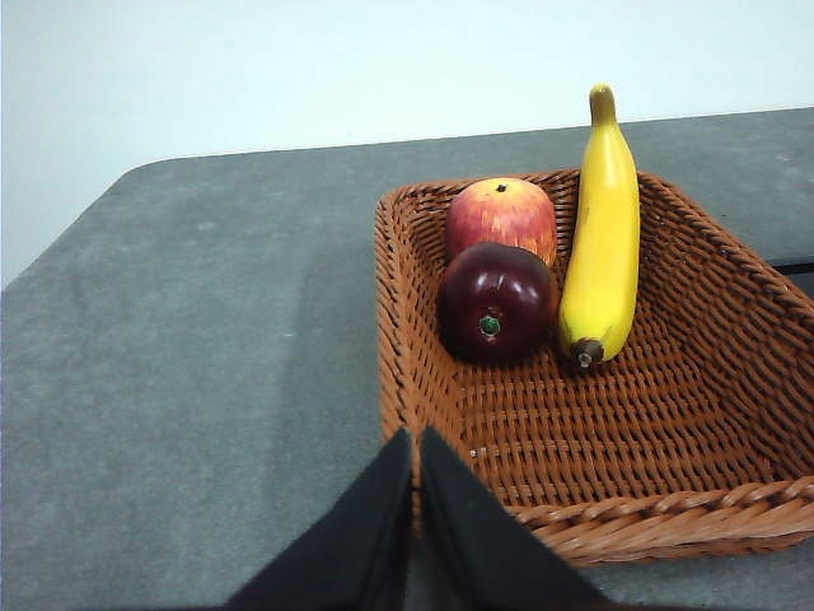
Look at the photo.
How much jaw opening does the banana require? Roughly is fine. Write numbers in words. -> thirty-seven millimetres
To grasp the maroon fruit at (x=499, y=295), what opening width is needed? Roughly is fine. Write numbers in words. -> sixty-two millimetres
